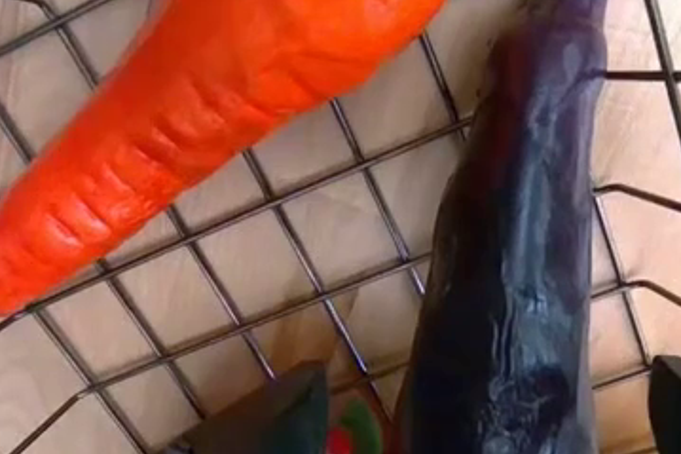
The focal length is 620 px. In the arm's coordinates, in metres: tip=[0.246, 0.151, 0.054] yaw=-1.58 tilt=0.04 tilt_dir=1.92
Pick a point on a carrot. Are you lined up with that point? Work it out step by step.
Carrot: at (215, 86)
Going straight down, the gripper lands at: (485, 386)
Gap right in the image ~ -0.049 m
Gap up in the image ~ 0.051 m
Image right, in the arm's axes = (cos(yaw), sin(yaw)) = (cos(-1.58), sin(-1.58)) = (-0.009, -1.000)
Image up, in the arm's axes = (-sin(yaw), cos(yaw)) = (1.000, -0.009)
Move = gap right * image right + gap up * image up = -0.049 * (-0.009, -1.000) + 0.051 * (1.000, -0.009) = (0.051, 0.049) m
New position = tip + move = (0.246, 0.151) + (0.051, 0.049) = (0.297, 0.200) m
Distance to move = sqrt(0.051**2 + 0.049**2) = 0.071 m
Lined up (within 0.02 m)? 0.071 >= 0.02, so no
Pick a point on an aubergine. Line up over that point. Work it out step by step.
Aubergine: at (511, 325)
Going straight down, the gripper lands at: (485, 386)
Gap right in the image ~ 0.005 m
Gap up in the image ~ 0.010 m
Image right, in the arm's axes = (cos(yaw), sin(yaw)) = (cos(-1.58), sin(-1.58)) = (-0.009, -1.000)
Image up, in the arm's axes = (-sin(yaw), cos(yaw)) = (1.000, -0.009)
Move = gap right * image right + gap up * image up = 0.005 * (-0.009, -1.000) + 0.010 * (1.000, -0.009) = (0.010, -0.005) m
New position = tip + move = (0.246, 0.151) + (0.010, -0.005) = (0.256, 0.146) m
Distance to move = sqrt(0.010**2 + (-0.005)**2) = 0.011 m
Lined up before moving (within 0.02 m)? 0.011 < 0.02, so yes
